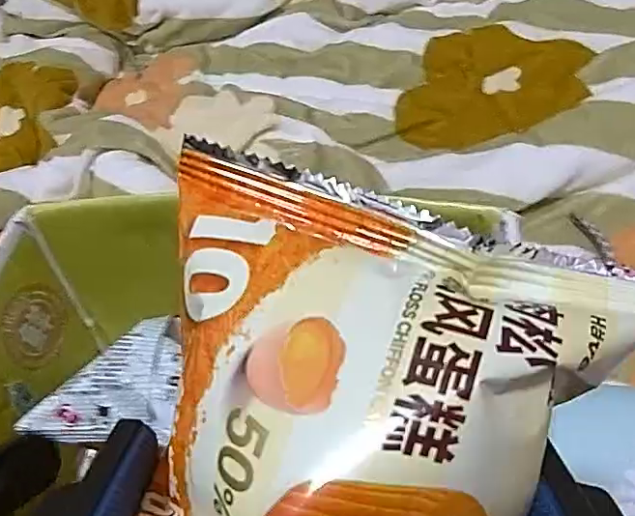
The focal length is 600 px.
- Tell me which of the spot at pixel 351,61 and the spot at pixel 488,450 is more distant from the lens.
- the spot at pixel 351,61
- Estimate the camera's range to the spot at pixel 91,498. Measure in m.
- about 0.090 m
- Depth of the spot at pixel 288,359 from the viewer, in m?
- about 0.095 m
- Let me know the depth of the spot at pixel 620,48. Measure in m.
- about 0.589 m
